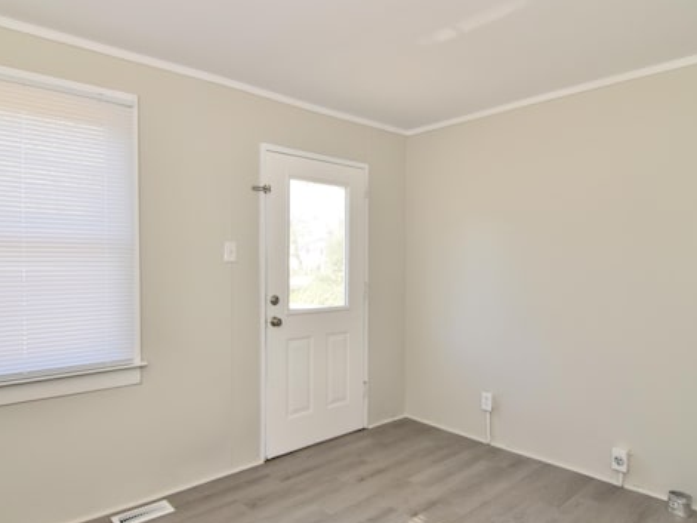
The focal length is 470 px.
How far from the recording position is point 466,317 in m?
3.60

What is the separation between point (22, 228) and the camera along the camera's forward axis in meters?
2.13

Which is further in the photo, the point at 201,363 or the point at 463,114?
the point at 463,114

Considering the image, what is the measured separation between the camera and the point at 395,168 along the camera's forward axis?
13.0 feet

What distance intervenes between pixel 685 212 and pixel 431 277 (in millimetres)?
1706

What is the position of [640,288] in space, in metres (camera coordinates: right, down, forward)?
(1.67, 0.16, 2.79)

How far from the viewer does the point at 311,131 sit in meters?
3.34

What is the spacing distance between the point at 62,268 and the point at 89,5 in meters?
1.20

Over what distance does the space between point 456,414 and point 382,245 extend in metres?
1.44

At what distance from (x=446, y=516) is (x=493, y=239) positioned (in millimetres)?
1875

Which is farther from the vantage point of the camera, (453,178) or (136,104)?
(453,178)

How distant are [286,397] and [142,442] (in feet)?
3.19

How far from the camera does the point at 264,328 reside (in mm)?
3055

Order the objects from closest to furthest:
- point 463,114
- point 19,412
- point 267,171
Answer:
point 19,412 → point 267,171 → point 463,114

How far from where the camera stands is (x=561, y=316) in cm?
311

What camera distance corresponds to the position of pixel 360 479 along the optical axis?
284 cm

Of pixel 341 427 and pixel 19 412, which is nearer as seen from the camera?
pixel 19 412

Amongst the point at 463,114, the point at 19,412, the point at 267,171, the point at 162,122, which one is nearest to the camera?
the point at 19,412

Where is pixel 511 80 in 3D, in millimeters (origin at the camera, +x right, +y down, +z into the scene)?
(970, -1079, 2927)

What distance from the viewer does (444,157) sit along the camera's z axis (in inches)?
149

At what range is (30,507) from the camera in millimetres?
2131

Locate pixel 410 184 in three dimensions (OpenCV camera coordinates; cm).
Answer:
(51, -64, 401)

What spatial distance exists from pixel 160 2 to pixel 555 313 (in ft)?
9.25
